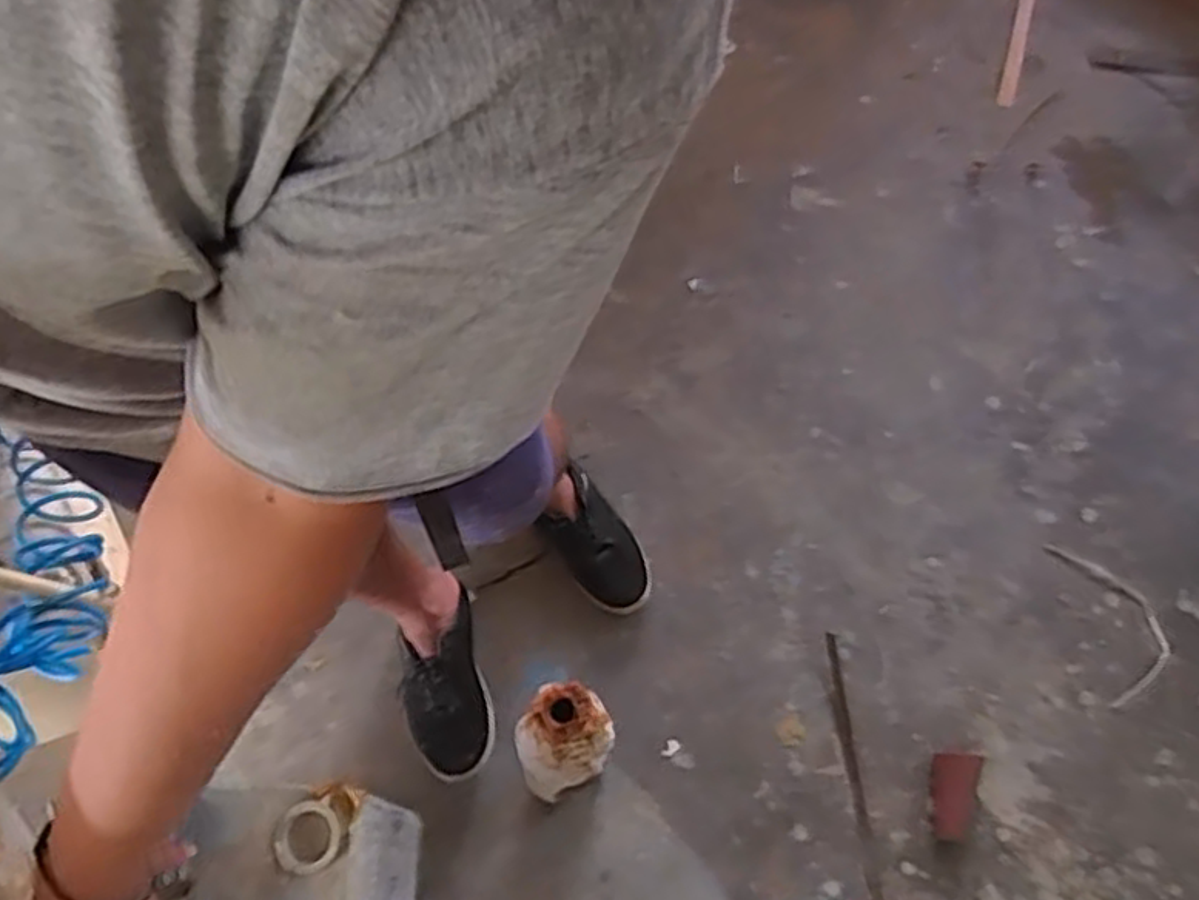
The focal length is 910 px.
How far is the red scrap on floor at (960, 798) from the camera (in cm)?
115.2
